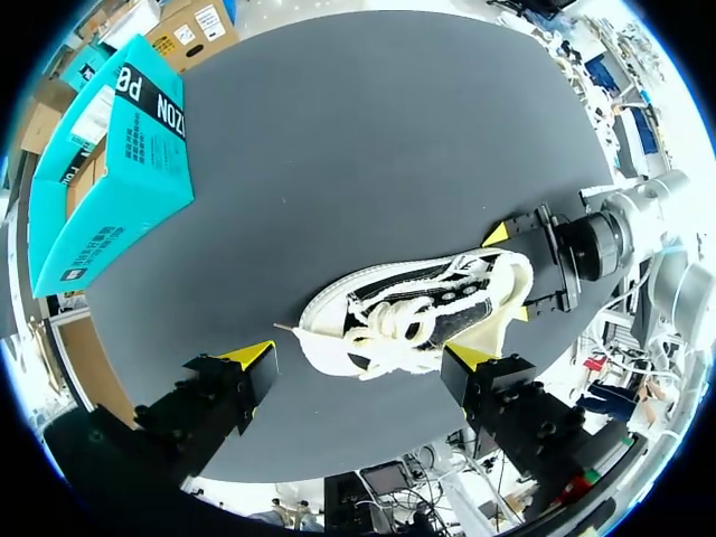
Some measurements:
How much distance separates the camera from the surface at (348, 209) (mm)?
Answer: 245
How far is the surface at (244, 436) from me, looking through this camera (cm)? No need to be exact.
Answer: 25
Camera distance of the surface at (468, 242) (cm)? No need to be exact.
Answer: 26
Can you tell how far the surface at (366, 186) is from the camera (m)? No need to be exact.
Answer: 0.25
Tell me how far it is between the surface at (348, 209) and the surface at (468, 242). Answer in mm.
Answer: 144
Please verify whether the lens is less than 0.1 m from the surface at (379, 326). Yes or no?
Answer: no
